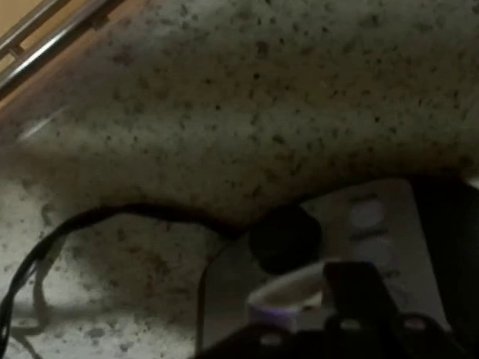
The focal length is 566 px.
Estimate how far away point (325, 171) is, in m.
0.251
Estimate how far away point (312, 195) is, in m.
0.260
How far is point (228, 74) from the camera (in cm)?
22.0
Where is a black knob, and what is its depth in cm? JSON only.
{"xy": [286, 239], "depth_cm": 21.9}
